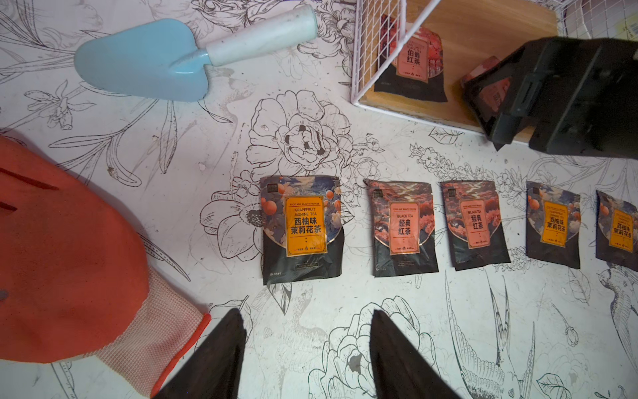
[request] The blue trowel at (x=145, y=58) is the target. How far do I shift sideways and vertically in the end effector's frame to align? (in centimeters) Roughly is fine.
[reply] left 14 centimeters / up 10 centimeters
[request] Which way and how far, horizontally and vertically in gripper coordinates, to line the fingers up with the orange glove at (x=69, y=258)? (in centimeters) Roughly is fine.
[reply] left 17 centimeters / down 2 centimeters
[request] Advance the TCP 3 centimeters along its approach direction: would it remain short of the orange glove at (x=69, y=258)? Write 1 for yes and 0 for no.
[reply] 1
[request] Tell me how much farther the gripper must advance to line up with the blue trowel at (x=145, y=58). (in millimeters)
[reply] 157 millimeters
